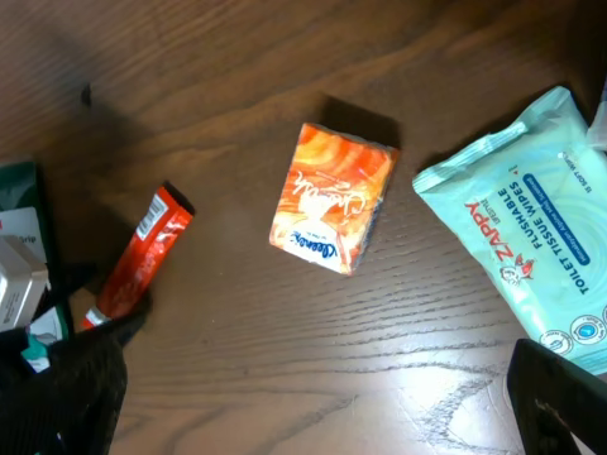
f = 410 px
| straight-line distance the wipes pack near 569,254 to the orange tissue pack near 331,200 (millimeters) | 117 |
| distance from camera to the orange tissue pack near 331,200 (millimeters) | 220 |
| more remote of the wipes pack near 569,254 and the spot at 486,287 | spot at 486,287 |
| the spot at 469,118/the spot at 105,209 farther from lens | spot at 105,209 |
